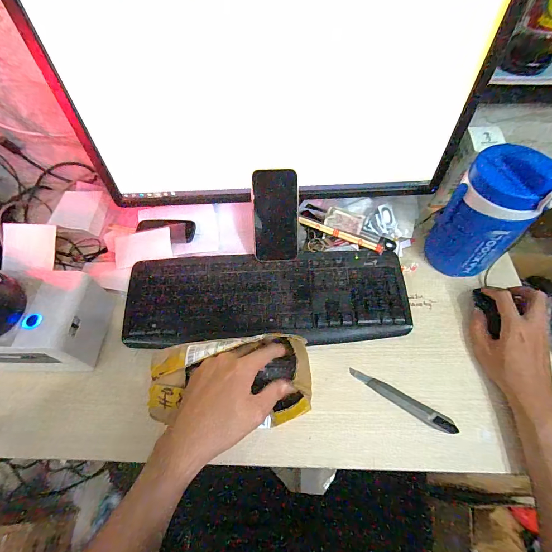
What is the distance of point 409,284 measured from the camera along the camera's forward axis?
21.64 inches

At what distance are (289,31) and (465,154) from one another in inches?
13.16

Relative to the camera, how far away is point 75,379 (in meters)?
0.486

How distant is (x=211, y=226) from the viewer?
589 millimetres

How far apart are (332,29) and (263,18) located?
0.100 meters

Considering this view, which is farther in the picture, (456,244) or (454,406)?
(456,244)

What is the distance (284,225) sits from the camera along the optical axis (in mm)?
520

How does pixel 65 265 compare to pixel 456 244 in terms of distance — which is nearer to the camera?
pixel 456 244

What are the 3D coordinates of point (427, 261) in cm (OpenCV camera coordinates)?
(27.0, -2.6, 56.9)

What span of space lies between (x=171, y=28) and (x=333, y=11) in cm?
22.1

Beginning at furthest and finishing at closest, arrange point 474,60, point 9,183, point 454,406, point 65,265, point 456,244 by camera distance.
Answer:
1. point 9,183
2. point 65,265
3. point 456,244
4. point 454,406
5. point 474,60

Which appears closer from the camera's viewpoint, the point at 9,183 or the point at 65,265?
the point at 65,265

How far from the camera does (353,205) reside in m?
0.585

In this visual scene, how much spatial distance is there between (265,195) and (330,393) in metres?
0.316

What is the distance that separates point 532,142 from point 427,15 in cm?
33.4

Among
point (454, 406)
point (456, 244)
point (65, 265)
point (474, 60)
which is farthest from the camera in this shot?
point (65, 265)

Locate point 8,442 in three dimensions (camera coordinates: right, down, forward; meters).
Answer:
(-0.376, 0.235, 0.448)

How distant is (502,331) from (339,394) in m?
0.246

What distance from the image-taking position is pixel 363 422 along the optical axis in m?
0.440

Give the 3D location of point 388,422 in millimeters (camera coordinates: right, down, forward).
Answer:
(154, 201, 438)

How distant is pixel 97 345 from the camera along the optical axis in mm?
499

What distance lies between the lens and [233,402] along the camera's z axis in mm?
335

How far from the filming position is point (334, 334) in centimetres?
48.2
